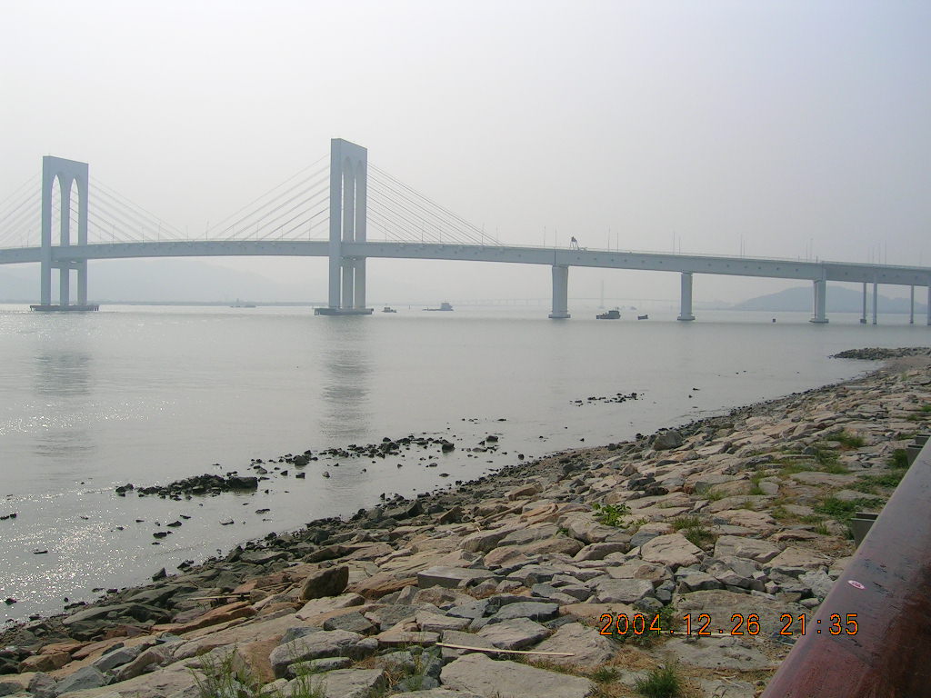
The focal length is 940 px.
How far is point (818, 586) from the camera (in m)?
7.332
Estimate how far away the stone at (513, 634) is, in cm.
642.5
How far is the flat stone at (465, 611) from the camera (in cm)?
768.2
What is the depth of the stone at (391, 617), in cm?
783.5
